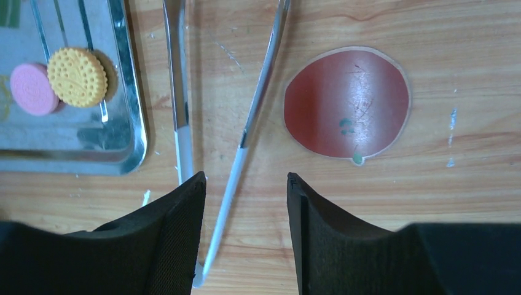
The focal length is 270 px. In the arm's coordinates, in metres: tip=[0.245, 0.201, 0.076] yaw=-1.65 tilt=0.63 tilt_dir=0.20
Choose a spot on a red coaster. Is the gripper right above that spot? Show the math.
Red coaster: pixel (348, 98)
Going straight down, the gripper lands at: (267, 149)
Offset right in the image ≈ 0.058 m
Offset up in the image ≈ 0.042 m
Image right, in the arm's axes = (cos(yaw), sin(yaw)) = (cos(-1.65), sin(-1.65)) = (-0.079, -0.997)
Image up, in the arm's axes = (-sin(yaw), cos(yaw)) = (0.997, -0.079)
Move = offset right * image right + offset up * image up = 0.058 * (-0.079, -0.997) + 0.042 * (0.997, -0.079) = (0.037, -0.061) m
Goal = tip + move = (0.245, 0.201) + (0.037, -0.061) = (0.282, 0.140) m
Distance to move = sqrt(0.037^2 + (-0.061)^2) = 0.071 m
Lined up (within 0.02 m)? 0.071 >= 0.02, so no
